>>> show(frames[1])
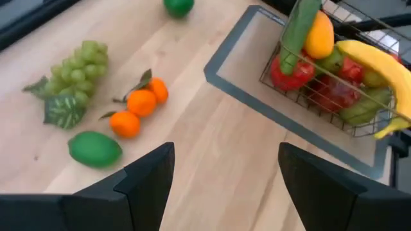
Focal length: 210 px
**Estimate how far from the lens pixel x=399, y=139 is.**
Estimated at 0.455 metres.

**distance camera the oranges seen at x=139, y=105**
0.306 metres or so.

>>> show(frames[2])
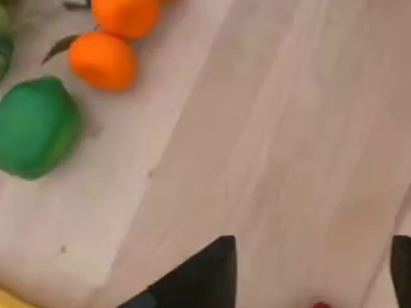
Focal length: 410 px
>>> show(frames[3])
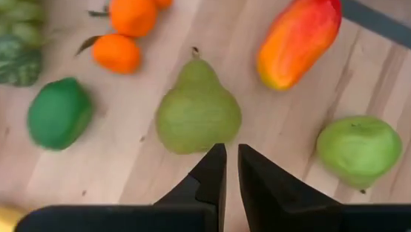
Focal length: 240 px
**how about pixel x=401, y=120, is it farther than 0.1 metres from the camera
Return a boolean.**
True

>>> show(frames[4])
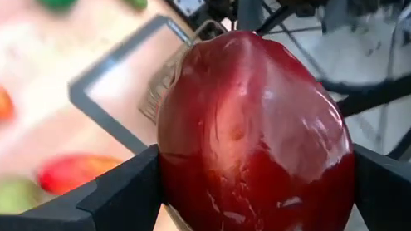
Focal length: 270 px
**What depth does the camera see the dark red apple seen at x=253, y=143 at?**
The depth is 0.076 metres.

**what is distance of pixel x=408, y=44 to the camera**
About 4.177 metres from the camera.

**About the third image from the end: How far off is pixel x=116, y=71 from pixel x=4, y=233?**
I'd say 0.145 metres.

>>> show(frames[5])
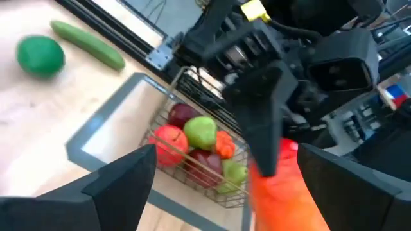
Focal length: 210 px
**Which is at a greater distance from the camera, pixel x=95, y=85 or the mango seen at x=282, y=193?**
Pixel x=95, y=85 is the farther one.

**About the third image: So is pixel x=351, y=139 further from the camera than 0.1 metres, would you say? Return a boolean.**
True

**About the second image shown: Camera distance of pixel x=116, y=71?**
I'd estimate 0.291 metres.

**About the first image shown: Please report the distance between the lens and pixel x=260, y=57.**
It's roughly 0.466 metres from the lens.

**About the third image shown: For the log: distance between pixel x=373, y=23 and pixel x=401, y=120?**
It comes to 0.125 metres.

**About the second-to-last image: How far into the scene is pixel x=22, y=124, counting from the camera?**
0.416 metres or so.

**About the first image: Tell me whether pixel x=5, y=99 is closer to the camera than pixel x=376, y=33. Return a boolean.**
True

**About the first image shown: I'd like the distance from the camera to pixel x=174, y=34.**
I'd say 0.434 metres.

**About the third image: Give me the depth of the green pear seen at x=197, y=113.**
It's about 0.199 metres away.

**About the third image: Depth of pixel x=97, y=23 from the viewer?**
I'd say 0.255 metres.

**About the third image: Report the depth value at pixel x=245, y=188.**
Close to 0.089 metres.

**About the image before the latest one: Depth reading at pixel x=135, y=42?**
The depth is 0.552 metres.

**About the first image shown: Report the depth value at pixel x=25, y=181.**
Close to 0.273 metres.

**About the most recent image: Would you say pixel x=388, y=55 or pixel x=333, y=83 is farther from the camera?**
Pixel x=388, y=55 is deeper.

